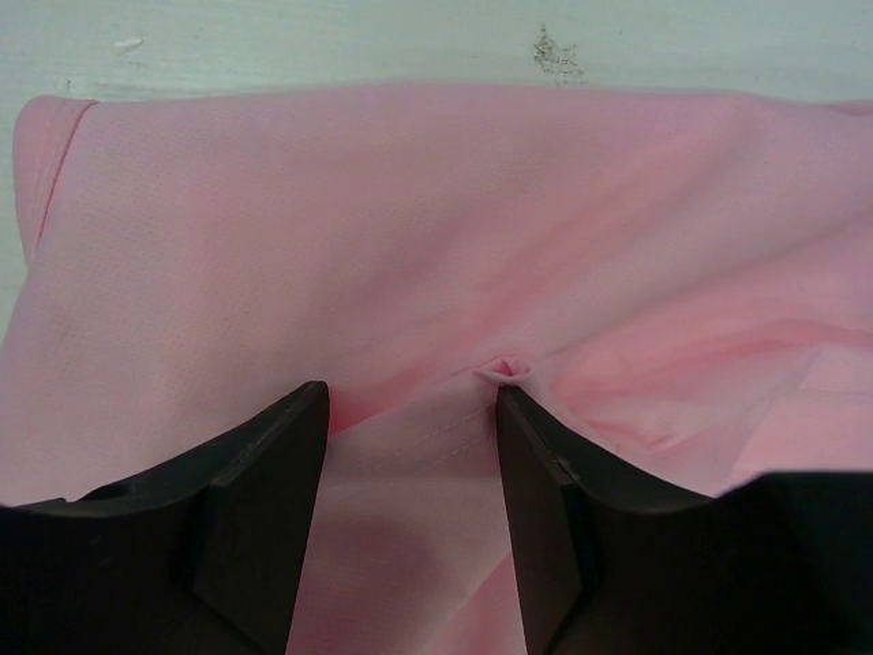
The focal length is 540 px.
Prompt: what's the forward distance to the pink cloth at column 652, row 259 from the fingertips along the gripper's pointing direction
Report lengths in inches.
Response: 1.4 inches forward.

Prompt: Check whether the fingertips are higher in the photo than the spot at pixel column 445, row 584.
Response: Yes.

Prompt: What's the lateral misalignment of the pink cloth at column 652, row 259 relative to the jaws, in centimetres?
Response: Around 7.0 centimetres right.

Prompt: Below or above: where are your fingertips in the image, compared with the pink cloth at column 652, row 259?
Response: The fingertips appear below the pink cloth at column 652, row 259 in the image.

